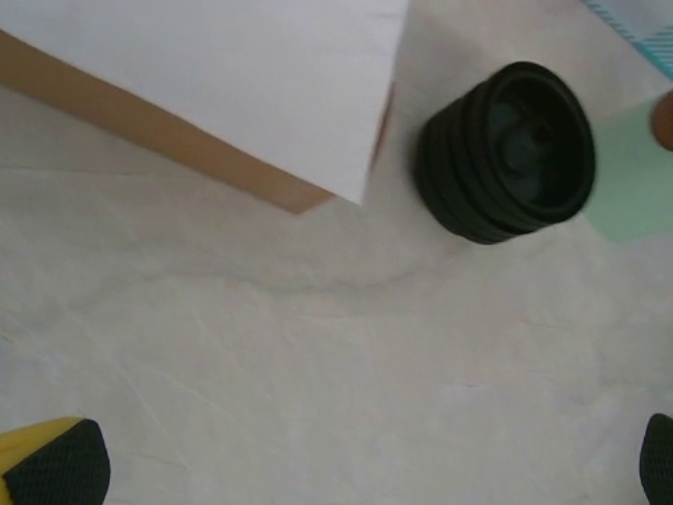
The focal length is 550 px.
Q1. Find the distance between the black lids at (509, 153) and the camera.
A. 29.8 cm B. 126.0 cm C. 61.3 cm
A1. A. 29.8 cm

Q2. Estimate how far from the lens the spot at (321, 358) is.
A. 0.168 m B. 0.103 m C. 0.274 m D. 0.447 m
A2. C. 0.274 m

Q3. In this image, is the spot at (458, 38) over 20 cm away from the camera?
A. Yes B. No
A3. A. Yes

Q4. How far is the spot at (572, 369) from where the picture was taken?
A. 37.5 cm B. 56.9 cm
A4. A. 37.5 cm

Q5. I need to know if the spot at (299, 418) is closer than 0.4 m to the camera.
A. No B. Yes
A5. B. Yes

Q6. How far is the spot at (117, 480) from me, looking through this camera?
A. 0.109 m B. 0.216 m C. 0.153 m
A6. B. 0.216 m

